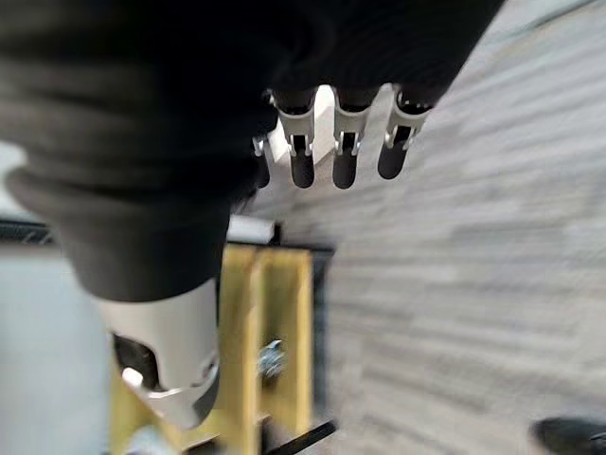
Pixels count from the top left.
**Question:** Need the closer of point (515,41) and point (344,80) to the camera.
**Answer:** Point (344,80)

**Question:** At what distance from the camera does point (539,81) appear?
**Answer:** Approx. 59.1 cm

**Question:** Distance between point (539,81) and point (461,401) please
**Answer:** Approx. 68.1 cm

**Question:** Please tell me the depth of point (503,234) as seen from the camera.
**Answer:** Approx. 61.6 cm

**Question:** Which is nearer to us in this shot, point (461,401) or point (302,152)?
**Answer:** Point (302,152)

**Question:** Give me the range from the camera to point (373,355).
**Answer:** Approx. 80.9 cm

